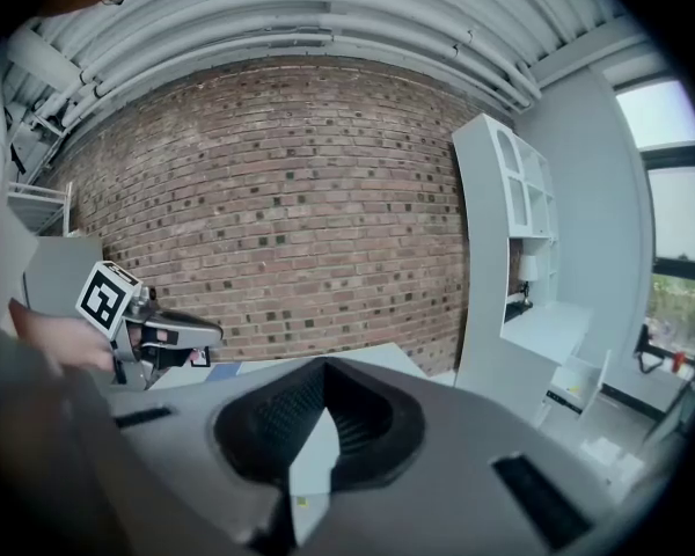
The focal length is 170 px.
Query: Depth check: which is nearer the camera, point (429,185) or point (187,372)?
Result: point (187,372)
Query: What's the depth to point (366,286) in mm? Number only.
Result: 853
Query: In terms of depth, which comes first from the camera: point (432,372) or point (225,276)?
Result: point (225,276)
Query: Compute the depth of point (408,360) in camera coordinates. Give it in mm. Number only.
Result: 731
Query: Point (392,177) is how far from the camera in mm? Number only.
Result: 808
